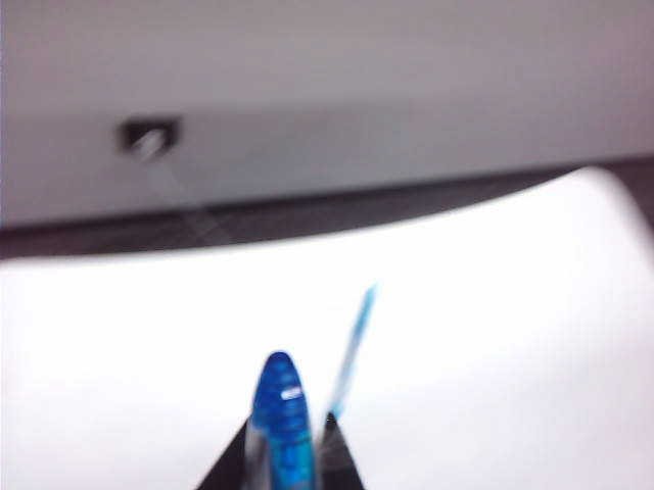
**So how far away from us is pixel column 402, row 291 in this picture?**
17.4 in

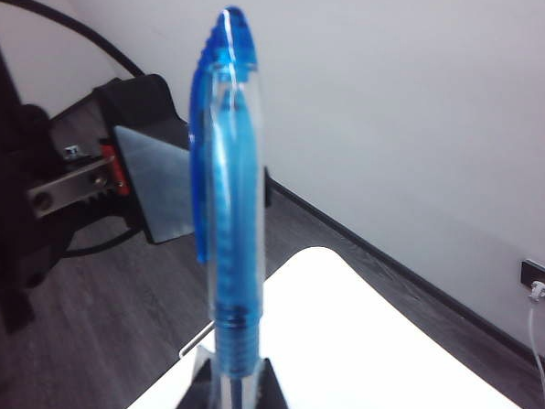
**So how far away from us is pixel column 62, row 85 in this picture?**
107.2 in

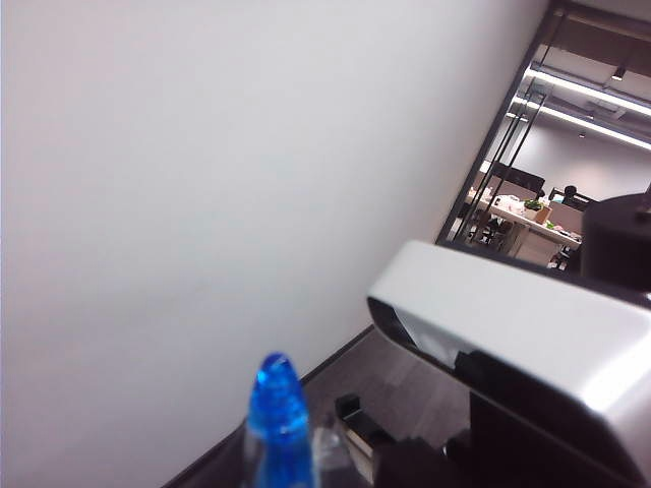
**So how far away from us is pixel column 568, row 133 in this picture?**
183.2 in

